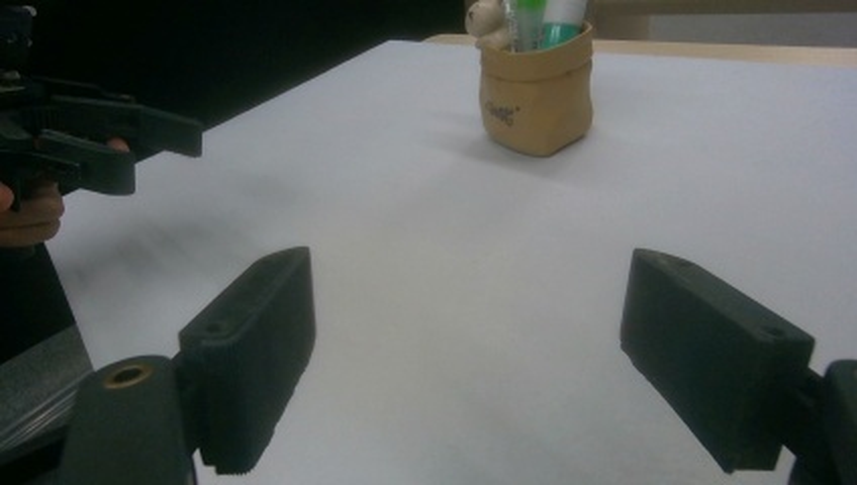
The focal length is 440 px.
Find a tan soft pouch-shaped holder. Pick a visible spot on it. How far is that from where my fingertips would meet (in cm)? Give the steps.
Where the fingertips would meet: pixel (462, 276), depth ≈ 11.2 cm
Tan soft pouch-shaped holder: pixel (534, 85), depth ≈ 28.7 cm
Ahead = object depth - fingertip depth = 28.7 - 11.2 = 17.5 cm
Right of the fingertips ≈ 6.2 cm
Down from the fingertips ≈ -11.2 cm
Total distance = √(ahead² + right² + down²) = √(17.5² + 6.2² + (-11.2)²) = 21.7 cm
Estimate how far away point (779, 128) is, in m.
0.288
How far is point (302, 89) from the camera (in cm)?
55.5
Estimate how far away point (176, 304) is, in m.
0.280
